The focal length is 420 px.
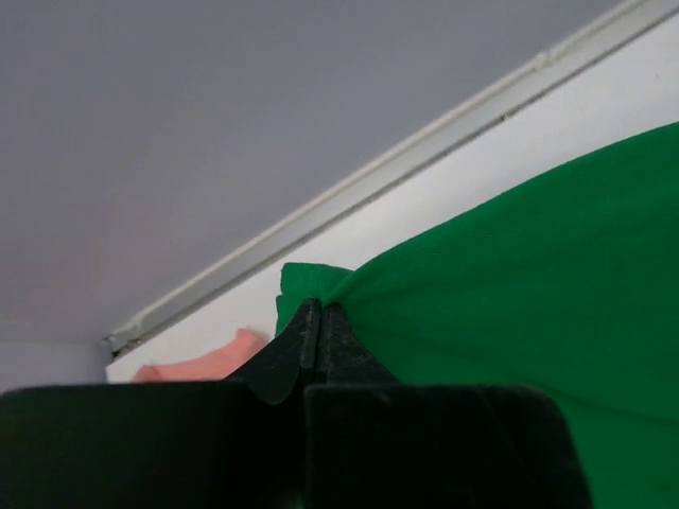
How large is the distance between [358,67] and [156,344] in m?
0.389

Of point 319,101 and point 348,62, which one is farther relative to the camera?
point 319,101

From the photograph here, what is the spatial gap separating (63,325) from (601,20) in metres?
0.630

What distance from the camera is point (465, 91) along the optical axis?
37.5 cm

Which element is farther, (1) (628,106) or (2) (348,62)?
(1) (628,106)

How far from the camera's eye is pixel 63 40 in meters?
0.216

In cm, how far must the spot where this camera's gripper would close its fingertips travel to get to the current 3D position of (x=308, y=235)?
29.2

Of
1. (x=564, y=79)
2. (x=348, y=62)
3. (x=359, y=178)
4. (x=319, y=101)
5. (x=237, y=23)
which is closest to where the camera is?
(x=237, y=23)

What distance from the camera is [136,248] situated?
1.330 feet

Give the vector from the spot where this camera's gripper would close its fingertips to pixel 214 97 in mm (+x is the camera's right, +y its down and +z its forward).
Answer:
(-81, -128, 133)

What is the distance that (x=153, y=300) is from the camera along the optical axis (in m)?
0.518

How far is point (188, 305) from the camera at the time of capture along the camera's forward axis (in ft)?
1.641

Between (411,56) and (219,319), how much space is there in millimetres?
326

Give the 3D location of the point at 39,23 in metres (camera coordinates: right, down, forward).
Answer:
(-0.151, -0.118, 0.205)

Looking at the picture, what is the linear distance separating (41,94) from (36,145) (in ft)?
0.137

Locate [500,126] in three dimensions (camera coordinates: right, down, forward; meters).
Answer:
(0.140, -0.119, 0.366)

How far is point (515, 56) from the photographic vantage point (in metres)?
0.357

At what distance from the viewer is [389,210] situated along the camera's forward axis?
396mm

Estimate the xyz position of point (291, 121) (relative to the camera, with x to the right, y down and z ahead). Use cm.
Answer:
(-4.1, -11.1, 33.1)

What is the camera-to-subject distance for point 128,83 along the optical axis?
0.250m

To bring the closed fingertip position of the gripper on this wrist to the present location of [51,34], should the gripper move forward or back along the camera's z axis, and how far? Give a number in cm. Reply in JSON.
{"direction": "forward", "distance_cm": 6.2}

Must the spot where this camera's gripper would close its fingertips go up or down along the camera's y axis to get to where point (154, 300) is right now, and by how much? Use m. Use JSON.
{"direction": "down", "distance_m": 0.034}

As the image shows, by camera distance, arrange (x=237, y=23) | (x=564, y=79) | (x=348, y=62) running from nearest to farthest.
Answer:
(x=237, y=23) → (x=348, y=62) → (x=564, y=79)

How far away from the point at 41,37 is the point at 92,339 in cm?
44.1

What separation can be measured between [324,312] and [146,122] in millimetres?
226

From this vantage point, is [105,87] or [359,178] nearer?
[105,87]

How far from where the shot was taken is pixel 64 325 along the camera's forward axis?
48.6 cm
